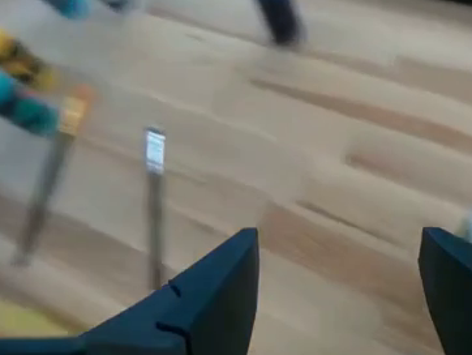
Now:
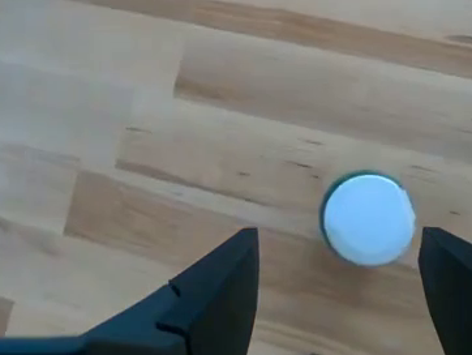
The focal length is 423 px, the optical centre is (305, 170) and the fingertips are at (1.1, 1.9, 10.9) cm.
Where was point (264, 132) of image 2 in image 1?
[406, 196]
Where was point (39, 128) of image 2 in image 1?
[246, 170]
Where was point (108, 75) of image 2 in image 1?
[299, 144]
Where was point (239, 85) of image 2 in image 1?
[391, 163]
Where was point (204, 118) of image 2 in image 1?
[363, 181]
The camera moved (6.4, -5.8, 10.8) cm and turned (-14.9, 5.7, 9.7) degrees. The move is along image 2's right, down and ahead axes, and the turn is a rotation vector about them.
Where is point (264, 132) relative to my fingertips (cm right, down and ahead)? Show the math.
Match in image 1: (406, 196)
Lens distortion: small
Without the rotation = (406, 196) rotated by (14.9, -5.7, -9.7) degrees = (358, 72)
Shift in x = 358 - 264 = 94 px
Pixels from centre = 358 - 305 = 53 px
Depth = (focal length * move right - pixels from centre * move ahead) / shift = (423 * 6.4 - 53 * 10.8) / 94 = (2707.2 - 572.4) / 94 = 2134.8 / 94 = 22.7 cm
Right of the camera = (x - centre x) * depth / focal length = (264 - 305) * 22.7 / 423 = -2.2 cm
Down from the camera = (y - centre y) * depth / focal length = (132 - 170) * 22.7 / 423 = -2.0 cm
Offset = (right, down, depth) - fingertips = (-2.2, -2.0, 22.7) - (1.1, 1.9, 10.9) = (-3.3, -3.9, 11.8) cm
Between the fingers? no
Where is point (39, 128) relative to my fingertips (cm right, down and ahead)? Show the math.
Match in image 1: (246, 170)
Lens distortion: small
Without the rotation = (246, 170) rotated by (14.9, -5.7, -9.7) degrees = (191, 71)
Shift in x = 191 - 39 = 152 px
Pixels from centre = 191 - 305 = -114 px
Depth = (focal length * move right - pixels from centre * move ahead) / shift = (423 * 6.4 - (-114) * 10.8) / 152 = (2707.2 - (-1231.2)) / 152 = 3938.4 / 152 = 25.9 cm
Right of the camera ~ -16.5 cm
Down from the camera ~ -2.6 cm
Offset = (right, down, depth) - fingertips = (-16.5, -2.6, 25.9) - (1.1, 1.9, 10.9) = (-17.6, -4.5, 15.0) cm
Between the fingers? no
